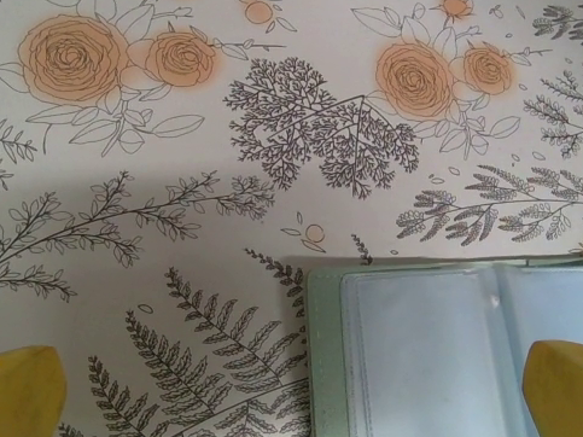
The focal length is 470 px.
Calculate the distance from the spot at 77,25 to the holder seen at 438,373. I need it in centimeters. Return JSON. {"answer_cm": 19.5}
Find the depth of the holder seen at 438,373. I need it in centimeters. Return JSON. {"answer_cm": 17.8}
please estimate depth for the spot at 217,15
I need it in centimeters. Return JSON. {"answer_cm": 19.9}
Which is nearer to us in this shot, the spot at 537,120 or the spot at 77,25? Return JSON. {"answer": "spot at 77,25"}
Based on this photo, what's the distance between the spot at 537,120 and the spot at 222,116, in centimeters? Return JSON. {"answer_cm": 15.3}
